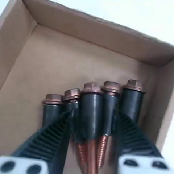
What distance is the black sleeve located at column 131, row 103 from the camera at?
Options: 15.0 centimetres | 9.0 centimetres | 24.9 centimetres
15.0 centimetres
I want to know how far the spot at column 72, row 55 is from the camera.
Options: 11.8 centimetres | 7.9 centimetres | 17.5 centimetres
17.5 centimetres
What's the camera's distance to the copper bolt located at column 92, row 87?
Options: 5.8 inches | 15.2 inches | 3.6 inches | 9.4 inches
5.8 inches
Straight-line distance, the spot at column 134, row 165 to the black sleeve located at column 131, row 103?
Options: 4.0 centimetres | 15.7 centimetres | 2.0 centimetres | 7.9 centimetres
7.9 centimetres
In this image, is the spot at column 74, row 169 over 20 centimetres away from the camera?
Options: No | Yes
No
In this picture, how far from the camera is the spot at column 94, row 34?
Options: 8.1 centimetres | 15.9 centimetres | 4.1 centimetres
15.9 centimetres
